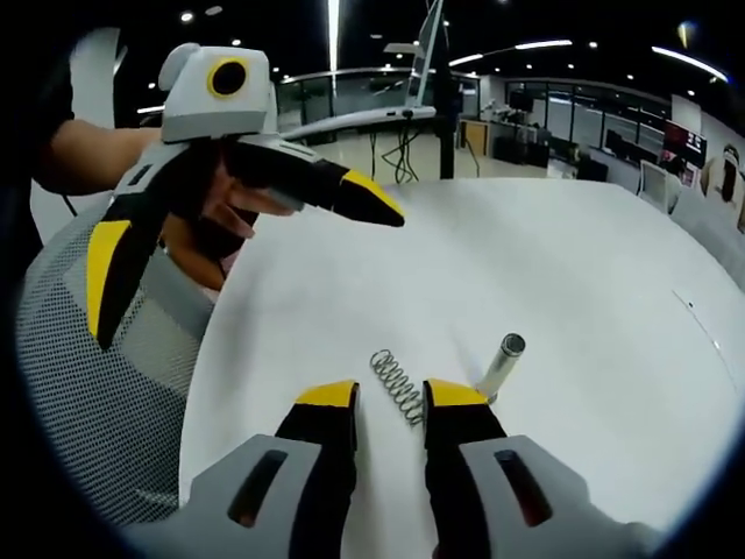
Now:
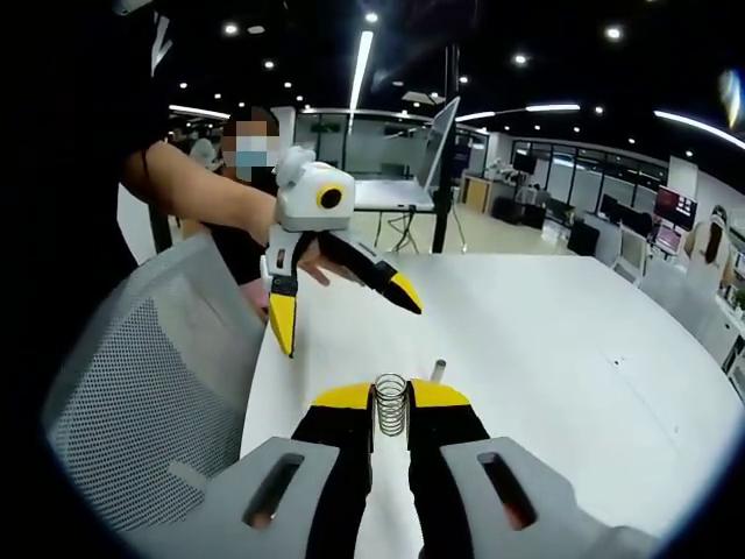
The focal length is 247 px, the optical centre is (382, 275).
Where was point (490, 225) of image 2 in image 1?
[494, 164]
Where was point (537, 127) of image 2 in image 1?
[529, 66]
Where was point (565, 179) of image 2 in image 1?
[564, 118]
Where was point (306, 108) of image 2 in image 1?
[285, 79]
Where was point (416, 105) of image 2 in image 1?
[398, 56]
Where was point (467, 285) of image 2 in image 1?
[496, 210]
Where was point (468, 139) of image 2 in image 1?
[458, 84]
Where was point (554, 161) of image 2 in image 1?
[551, 100]
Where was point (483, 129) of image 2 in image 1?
[473, 74]
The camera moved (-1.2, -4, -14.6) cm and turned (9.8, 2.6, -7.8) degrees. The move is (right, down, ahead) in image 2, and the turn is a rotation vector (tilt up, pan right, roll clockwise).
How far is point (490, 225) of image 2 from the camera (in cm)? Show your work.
Same point in image 1: (494, 164)
Lens distortion: too large to triangulate
Depth by eye ≈ 429.0 cm
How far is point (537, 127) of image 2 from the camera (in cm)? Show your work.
Same point in image 1: (529, 66)
Lens distortion: too large to triangulate
Depth by eye ≈ 433.8 cm
